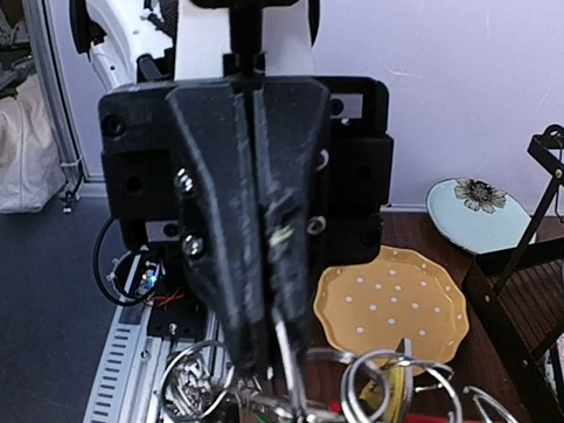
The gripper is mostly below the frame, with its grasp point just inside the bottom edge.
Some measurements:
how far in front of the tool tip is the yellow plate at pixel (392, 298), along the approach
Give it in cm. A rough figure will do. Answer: 33 centimeters along the approach axis.
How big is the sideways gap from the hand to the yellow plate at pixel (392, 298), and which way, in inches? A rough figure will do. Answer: 5 inches to the right.
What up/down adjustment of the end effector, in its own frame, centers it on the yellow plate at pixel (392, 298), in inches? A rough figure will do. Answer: You'd move 8 inches down.
